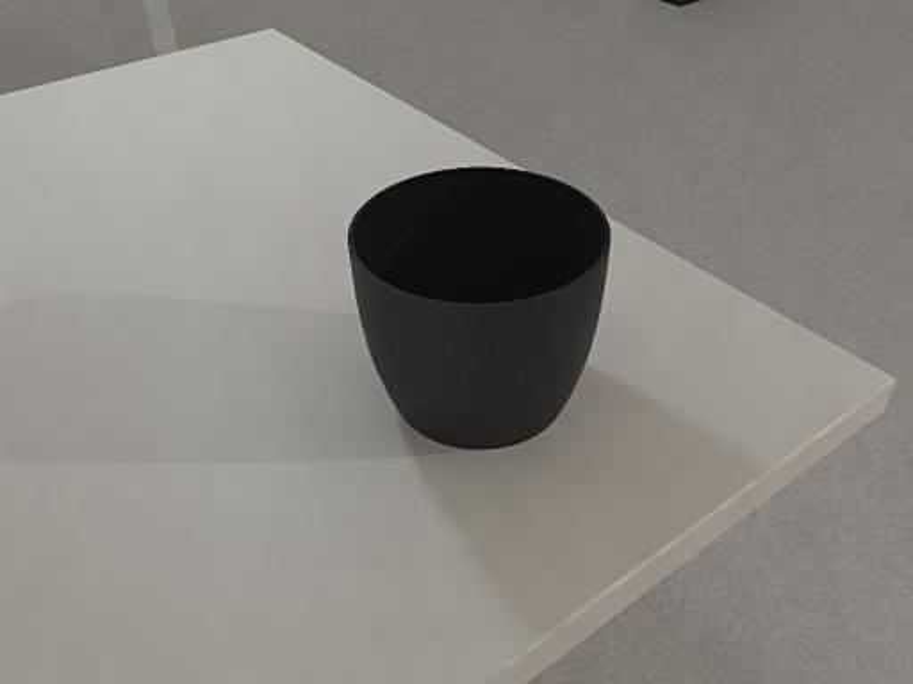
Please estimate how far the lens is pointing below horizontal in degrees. approximately 39°
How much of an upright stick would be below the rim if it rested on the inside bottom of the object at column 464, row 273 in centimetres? approximately 11 cm
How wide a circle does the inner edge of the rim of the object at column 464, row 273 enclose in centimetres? approximately 13 cm
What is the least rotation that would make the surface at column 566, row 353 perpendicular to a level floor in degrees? approximately 5°
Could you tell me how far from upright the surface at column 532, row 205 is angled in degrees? approximately 1°
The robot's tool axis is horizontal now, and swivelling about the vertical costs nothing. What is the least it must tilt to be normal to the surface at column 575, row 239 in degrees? approximately 2°
